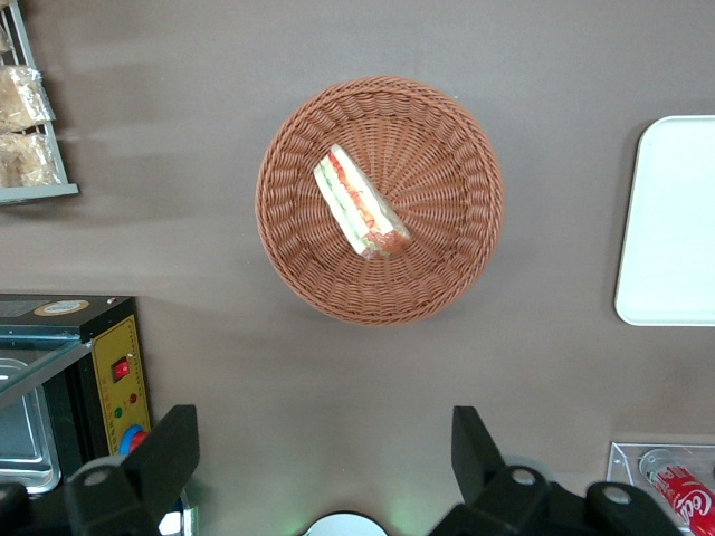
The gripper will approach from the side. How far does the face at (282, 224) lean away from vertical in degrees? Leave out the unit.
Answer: 30
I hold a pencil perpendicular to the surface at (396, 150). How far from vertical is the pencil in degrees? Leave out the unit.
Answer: 6
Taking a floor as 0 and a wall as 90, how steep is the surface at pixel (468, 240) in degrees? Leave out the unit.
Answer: 59
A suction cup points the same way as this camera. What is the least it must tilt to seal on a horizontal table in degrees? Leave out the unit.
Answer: 15
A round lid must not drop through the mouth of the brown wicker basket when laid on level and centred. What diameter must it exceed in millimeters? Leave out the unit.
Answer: 274
